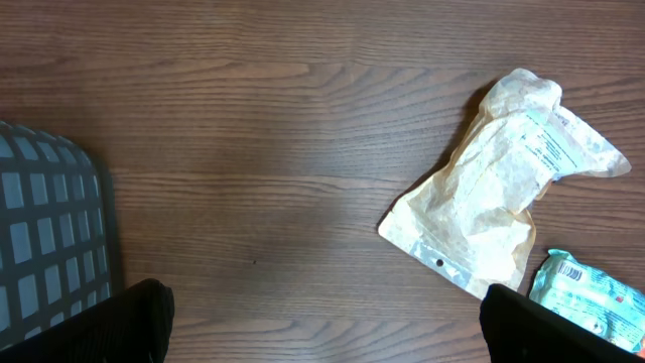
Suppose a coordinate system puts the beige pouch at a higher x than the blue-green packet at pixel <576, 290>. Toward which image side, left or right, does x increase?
left
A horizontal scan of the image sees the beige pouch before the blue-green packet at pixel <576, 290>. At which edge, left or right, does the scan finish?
right
